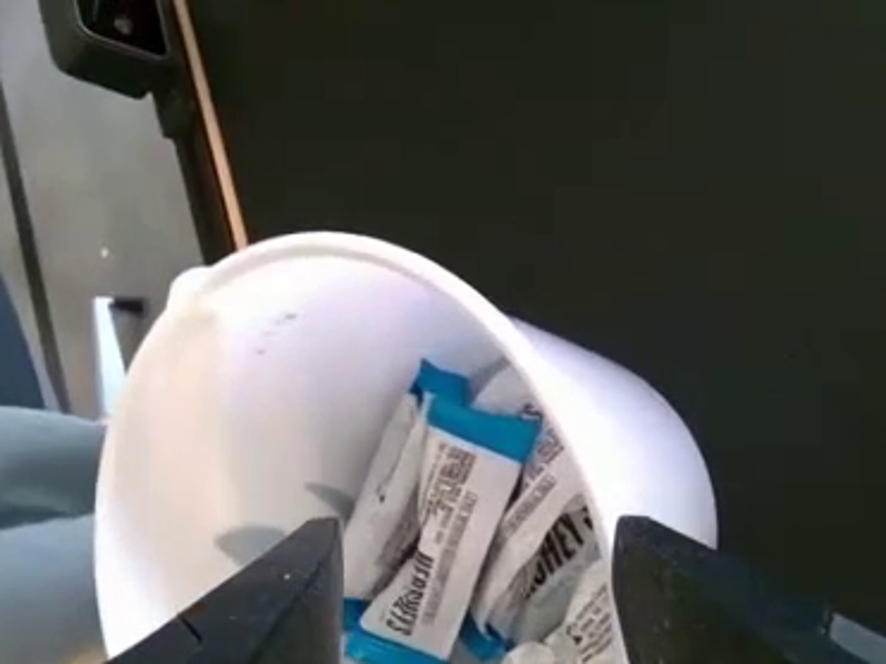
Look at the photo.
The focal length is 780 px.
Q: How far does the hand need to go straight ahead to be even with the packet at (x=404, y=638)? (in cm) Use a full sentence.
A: The packet at (x=404, y=638) lies ahead of the gripper tips, along the gripper axis, by 9.0 centimetres.
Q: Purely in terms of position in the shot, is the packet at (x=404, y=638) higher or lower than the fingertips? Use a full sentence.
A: The packet at (x=404, y=638) is lower in the shot.
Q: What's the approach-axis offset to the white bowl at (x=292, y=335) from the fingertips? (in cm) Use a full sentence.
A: The fingertips would draw level with the white bowl at (x=292, y=335) after a forward move of 9.6 centimetres.
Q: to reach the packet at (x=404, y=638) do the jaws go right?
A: no
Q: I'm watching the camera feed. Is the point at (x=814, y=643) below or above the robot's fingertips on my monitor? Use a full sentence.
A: The point at (x=814, y=643) appears below the robot's fingertips in the photo.
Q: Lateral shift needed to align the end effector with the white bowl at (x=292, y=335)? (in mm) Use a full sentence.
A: The sideways correction needed to align the end effector with the white bowl at (x=292, y=335) is 42 millimetres to the left.
